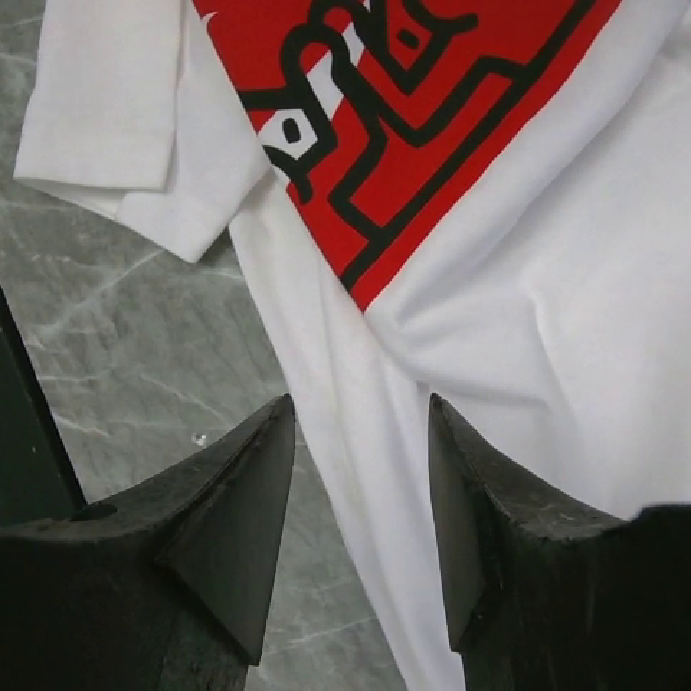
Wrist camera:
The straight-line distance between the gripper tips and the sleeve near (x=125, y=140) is 7.6 in.
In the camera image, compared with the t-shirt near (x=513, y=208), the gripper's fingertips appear lower.
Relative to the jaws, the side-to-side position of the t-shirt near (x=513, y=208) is 2.3 in right.
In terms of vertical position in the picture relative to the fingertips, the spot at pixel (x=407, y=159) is further up.
